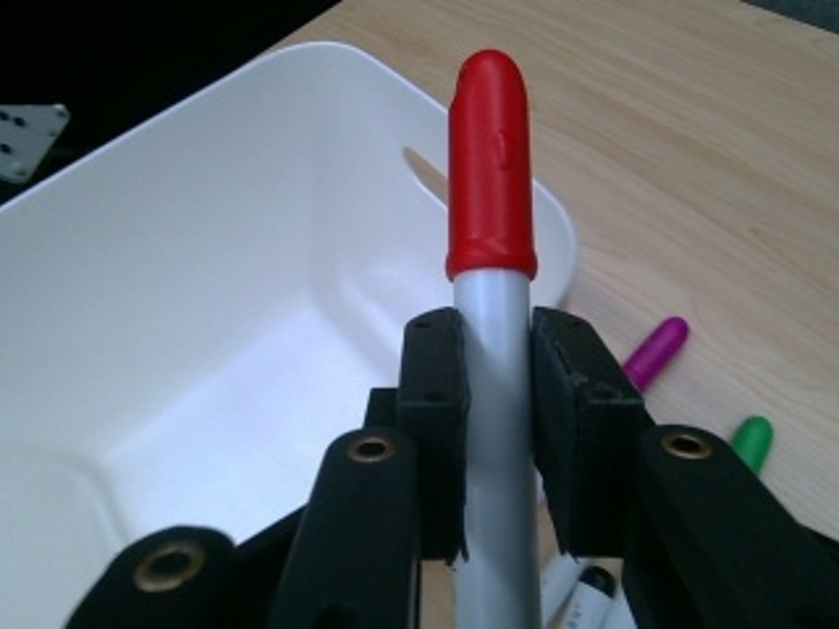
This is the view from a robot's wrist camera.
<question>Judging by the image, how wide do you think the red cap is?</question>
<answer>0.016 m.</answer>
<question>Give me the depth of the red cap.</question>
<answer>0.111 m.</answer>
